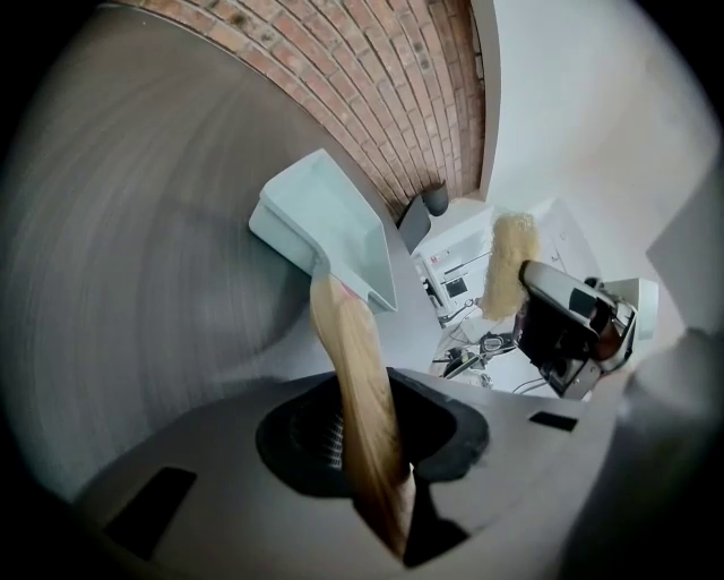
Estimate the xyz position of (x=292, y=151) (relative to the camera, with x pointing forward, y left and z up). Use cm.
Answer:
(20.0, 10.6, 20.1)

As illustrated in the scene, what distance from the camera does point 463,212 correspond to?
1.181 metres

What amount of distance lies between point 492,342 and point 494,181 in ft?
3.645

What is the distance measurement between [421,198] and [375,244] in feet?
2.693

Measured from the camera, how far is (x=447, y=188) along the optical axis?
1029mm

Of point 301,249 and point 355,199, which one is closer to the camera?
point 301,249

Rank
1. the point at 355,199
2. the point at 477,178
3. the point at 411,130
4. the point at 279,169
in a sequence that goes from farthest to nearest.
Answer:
the point at 477,178 → the point at 411,130 → the point at 355,199 → the point at 279,169

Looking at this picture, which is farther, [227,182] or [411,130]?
[411,130]

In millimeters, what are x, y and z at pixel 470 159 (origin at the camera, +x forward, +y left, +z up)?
(795, -635, 783)

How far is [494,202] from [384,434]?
1633 millimetres

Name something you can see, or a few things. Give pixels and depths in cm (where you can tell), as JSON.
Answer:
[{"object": "pan", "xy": [329, 221], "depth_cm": 20.7}, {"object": "handle", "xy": [350, 373]}]

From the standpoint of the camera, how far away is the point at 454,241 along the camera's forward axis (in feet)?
4.690

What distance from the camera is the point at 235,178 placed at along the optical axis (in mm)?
101

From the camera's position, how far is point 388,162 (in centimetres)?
71.0

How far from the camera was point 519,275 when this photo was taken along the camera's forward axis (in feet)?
0.403

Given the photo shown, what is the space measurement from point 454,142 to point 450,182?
343 millimetres

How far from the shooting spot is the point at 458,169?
0.864 metres

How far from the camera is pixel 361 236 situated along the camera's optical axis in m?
0.277
